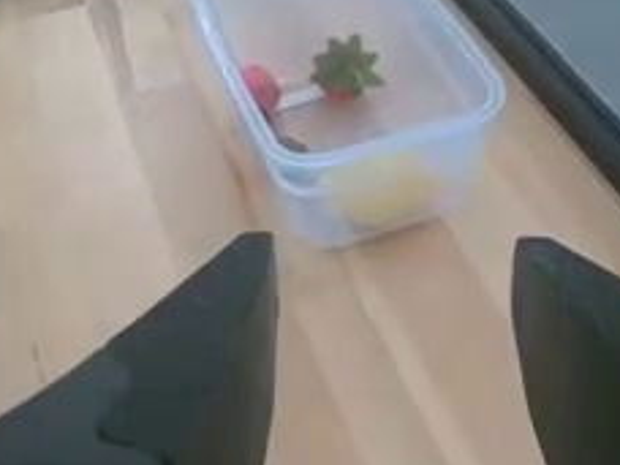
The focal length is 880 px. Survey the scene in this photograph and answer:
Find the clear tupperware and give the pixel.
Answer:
(352, 88)

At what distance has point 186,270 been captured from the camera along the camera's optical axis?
1.497 feet

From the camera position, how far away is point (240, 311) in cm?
8.5

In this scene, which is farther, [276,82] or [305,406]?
[276,82]

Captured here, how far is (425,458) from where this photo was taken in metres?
0.390

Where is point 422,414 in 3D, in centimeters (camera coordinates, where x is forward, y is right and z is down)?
(40.4, 5.1, 8.1)

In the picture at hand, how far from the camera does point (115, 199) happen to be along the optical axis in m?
0.490

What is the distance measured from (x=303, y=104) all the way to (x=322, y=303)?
143mm

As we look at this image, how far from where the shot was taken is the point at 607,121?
503 mm

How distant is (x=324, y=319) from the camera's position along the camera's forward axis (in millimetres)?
438

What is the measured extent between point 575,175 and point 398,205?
0.119 metres

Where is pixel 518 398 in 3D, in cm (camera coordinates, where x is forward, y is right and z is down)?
(40.9, 9.5, 7.5)

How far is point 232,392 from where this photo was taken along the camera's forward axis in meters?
0.080

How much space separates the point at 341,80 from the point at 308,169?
0.138 metres

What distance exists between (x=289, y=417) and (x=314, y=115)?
198 mm

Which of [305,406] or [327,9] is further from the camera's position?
[327,9]

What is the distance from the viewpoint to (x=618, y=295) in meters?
0.090
